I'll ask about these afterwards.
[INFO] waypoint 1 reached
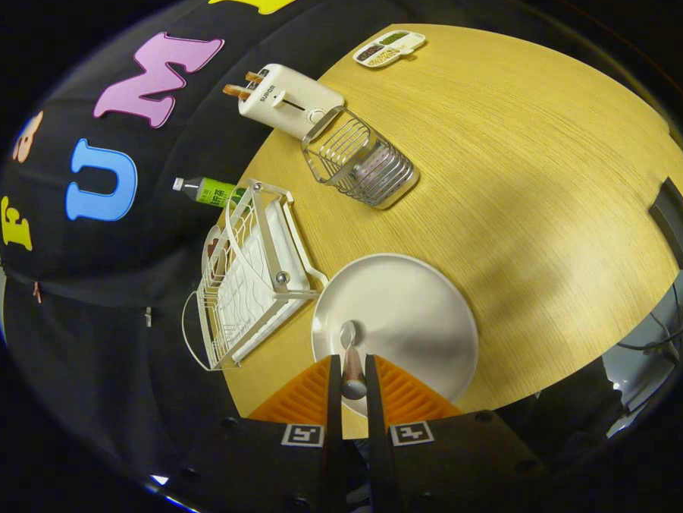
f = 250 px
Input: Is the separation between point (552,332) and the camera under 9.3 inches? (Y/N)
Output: Y
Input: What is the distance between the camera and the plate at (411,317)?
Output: 8.6 inches
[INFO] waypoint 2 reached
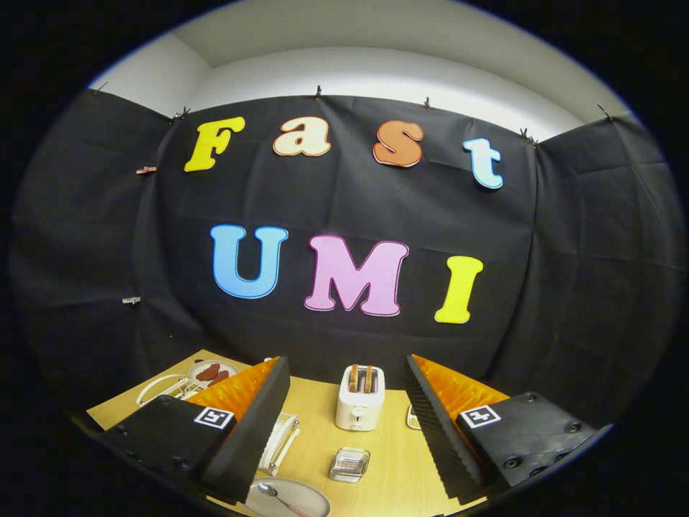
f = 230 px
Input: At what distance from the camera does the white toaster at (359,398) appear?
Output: 19.3 inches
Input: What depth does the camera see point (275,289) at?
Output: 33.2 inches
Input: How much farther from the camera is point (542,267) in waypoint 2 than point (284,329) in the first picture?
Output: 14.9 inches
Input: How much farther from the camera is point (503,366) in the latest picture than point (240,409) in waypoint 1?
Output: 9.4 inches
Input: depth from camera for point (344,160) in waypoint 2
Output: 32.3 inches
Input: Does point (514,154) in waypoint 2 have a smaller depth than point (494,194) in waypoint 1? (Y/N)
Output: N
